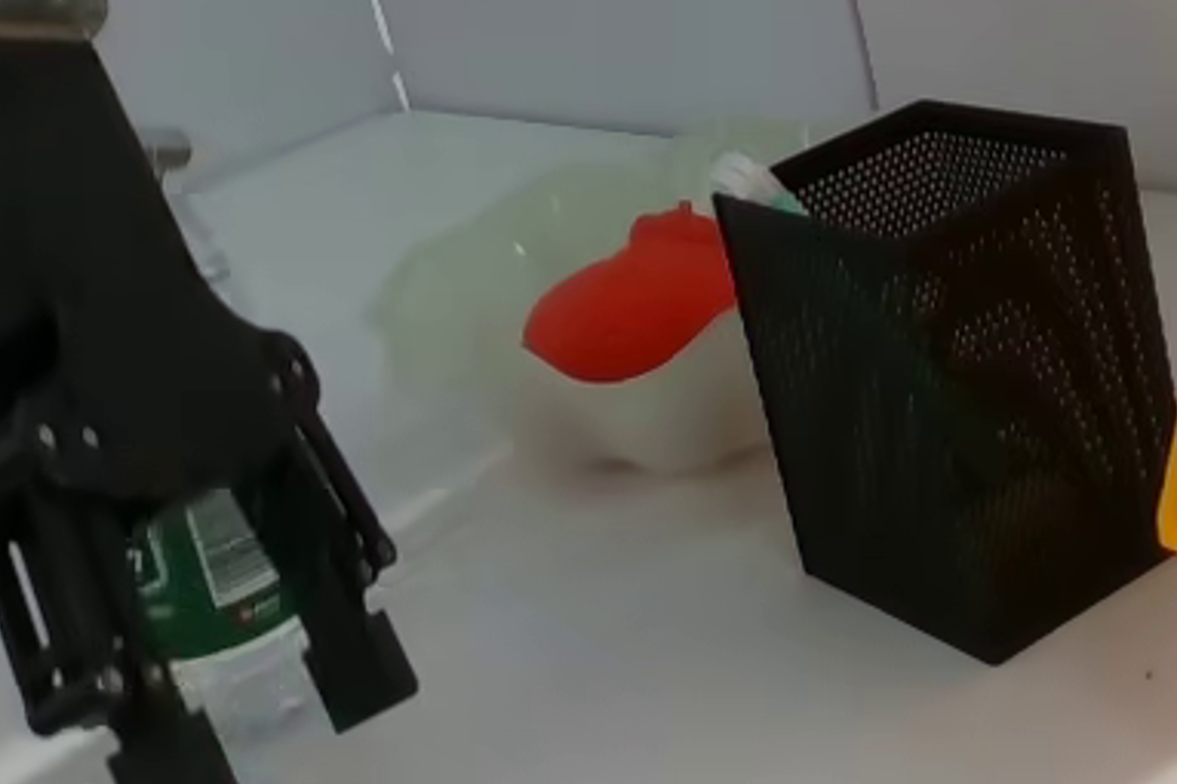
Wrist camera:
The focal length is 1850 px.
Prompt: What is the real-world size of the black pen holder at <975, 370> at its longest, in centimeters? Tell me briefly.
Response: The overall length of the black pen holder at <975, 370> works out to 13.8 centimeters.

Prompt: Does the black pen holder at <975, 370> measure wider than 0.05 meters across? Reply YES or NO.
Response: YES

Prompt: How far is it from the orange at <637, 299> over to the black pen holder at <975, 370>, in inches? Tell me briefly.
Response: The orange at <637, 299> and the black pen holder at <975, 370> are 6.2 inches apart.

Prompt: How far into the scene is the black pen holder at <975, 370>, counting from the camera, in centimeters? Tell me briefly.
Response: The camera is separated from the black pen holder at <975, 370> by 42.1 centimeters.

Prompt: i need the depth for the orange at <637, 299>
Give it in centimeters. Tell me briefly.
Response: Looking through the camera, the orange at <637, 299> is about 56.5 centimeters away.

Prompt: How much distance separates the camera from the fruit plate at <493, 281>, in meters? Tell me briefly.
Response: The fruit plate at <493, 281> has a depth from the camera of 0.665 meters.

